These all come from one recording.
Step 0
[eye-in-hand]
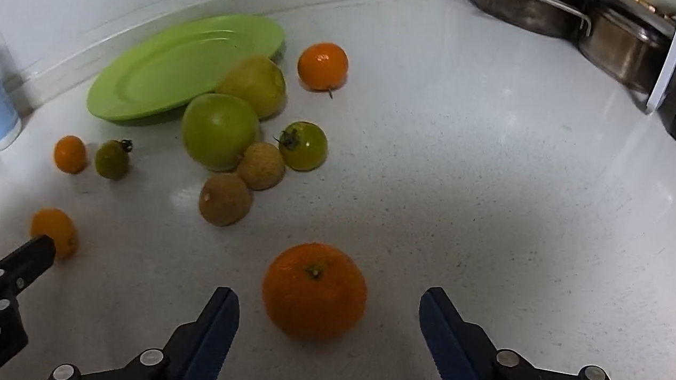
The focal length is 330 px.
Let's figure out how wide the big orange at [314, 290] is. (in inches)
1.6 inches

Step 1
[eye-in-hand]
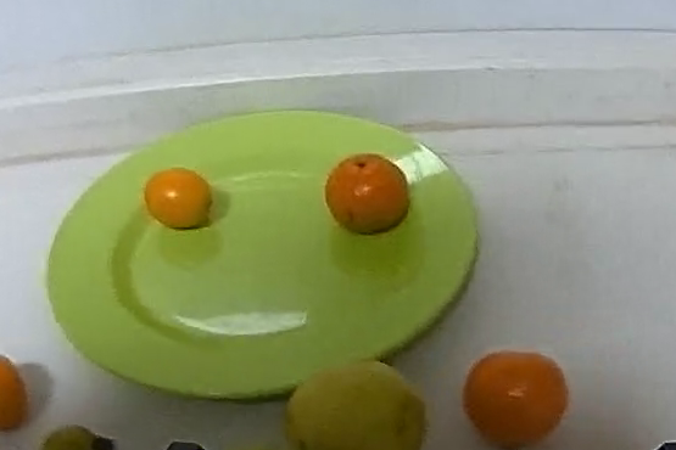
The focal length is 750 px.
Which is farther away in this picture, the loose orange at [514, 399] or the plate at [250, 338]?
the plate

